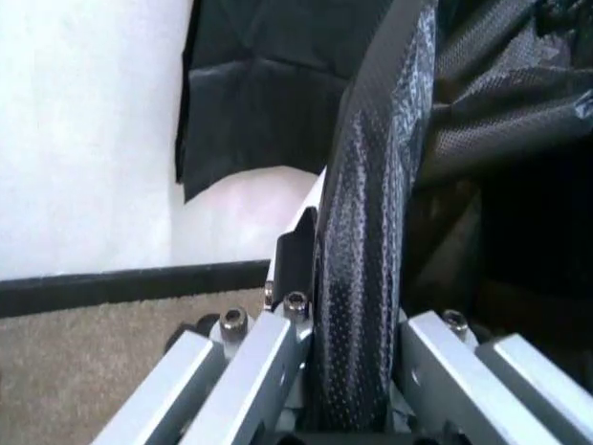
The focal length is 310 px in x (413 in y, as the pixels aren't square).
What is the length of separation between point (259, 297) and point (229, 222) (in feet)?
0.47

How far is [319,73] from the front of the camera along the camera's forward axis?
37.7cm

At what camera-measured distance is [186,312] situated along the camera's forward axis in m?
0.52

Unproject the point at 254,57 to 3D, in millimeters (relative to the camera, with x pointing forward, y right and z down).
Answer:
(326, -43, -130)

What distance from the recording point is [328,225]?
0.09 m

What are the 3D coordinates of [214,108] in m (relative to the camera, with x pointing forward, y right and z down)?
(0.318, -0.084, -0.088)

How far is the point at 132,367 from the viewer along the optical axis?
436 millimetres

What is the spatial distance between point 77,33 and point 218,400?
0.34 metres

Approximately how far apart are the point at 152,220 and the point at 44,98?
0.17 m

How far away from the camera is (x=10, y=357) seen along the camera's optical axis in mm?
388

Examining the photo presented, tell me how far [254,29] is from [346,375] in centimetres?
28.9

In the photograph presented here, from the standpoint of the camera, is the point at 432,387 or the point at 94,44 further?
the point at 94,44

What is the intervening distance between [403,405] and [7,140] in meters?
0.41

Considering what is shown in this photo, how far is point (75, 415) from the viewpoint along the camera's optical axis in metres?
0.38

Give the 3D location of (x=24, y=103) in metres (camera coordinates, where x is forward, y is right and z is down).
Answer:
(0.300, -0.267, -0.087)

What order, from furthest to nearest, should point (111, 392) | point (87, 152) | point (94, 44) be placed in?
point (111, 392) → point (87, 152) → point (94, 44)

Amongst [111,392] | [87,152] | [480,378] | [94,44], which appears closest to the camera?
[480,378]

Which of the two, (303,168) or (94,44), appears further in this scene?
(303,168)

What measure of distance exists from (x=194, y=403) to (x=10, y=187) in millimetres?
396

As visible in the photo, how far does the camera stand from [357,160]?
8.5 cm

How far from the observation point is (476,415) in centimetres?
6.1

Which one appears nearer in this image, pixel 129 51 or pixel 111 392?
pixel 129 51

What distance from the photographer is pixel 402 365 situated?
0.09 m
